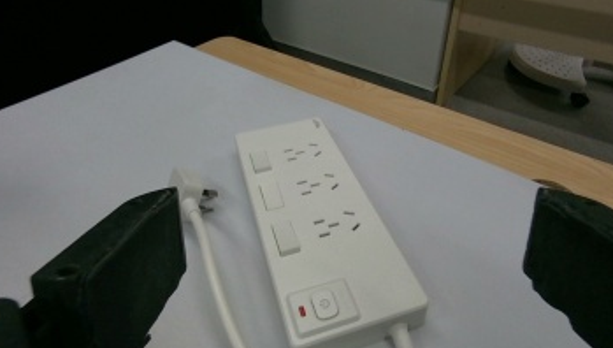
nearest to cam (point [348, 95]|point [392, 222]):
point [392, 222]
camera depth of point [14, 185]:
36.2 centimeters
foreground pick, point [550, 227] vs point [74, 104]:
point [550, 227]
